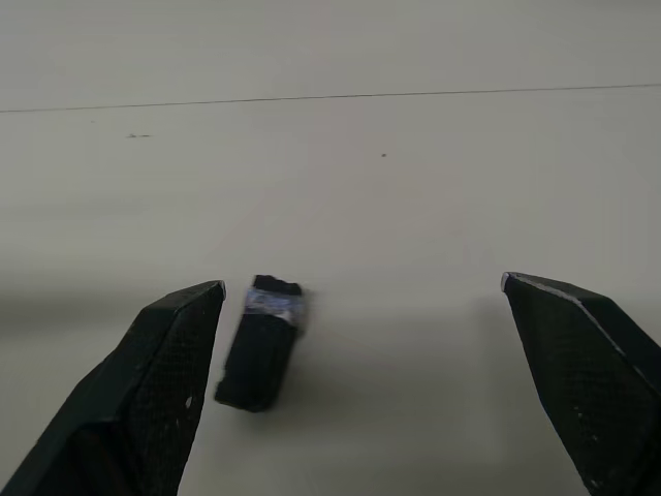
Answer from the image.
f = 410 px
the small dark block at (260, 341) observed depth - 108 millimeters.
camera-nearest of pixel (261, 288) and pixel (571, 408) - Pixel (571, 408).
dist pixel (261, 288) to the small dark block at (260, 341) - 16 millimeters.
